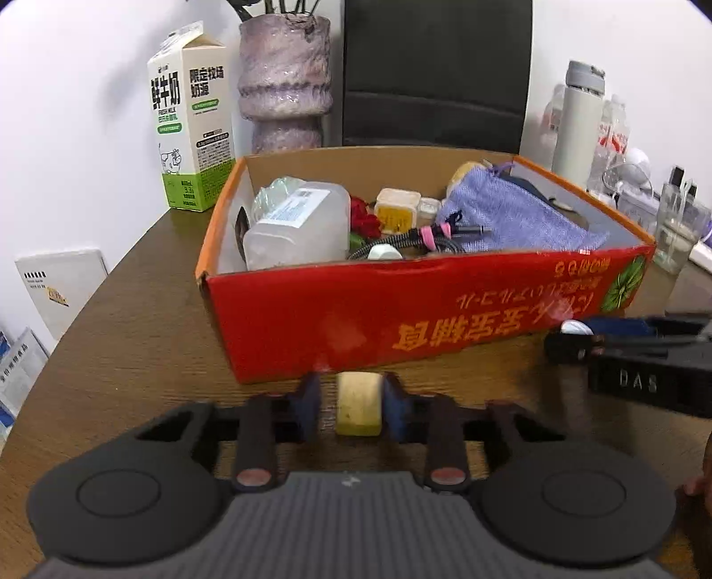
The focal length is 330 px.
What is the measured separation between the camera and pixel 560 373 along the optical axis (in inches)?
6.91

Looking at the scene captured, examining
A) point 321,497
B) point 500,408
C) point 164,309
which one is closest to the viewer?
point 321,497

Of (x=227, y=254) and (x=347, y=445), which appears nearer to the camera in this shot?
(x=347, y=445)

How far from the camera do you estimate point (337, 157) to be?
0.320m

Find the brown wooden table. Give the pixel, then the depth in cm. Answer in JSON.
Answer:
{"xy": [133, 329], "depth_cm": 20.1}

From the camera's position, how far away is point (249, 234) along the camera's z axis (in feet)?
0.591

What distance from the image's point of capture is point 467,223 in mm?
256

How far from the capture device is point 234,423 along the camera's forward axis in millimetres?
89

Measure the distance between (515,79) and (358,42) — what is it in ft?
0.700

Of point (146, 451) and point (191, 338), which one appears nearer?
point (146, 451)

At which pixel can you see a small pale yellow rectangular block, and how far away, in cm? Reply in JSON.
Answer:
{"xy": [358, 409], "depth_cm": 14.6}

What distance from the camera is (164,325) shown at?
206mm

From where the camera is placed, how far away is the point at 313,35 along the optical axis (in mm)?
321

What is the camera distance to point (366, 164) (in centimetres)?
32.9

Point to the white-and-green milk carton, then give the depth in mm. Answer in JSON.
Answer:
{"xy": [192, 129], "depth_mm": 299}

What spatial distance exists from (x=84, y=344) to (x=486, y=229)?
1.055 ft

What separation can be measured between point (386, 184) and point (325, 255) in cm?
18.2

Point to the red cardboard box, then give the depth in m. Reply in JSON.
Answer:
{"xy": [400, 321], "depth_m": 0.159}

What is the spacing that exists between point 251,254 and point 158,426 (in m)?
0.124

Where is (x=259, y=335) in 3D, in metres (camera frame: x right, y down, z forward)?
(-0.042, 0.017, 0.147)

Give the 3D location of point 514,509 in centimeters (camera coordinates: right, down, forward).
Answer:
(2.9, 3.8, 4.5)
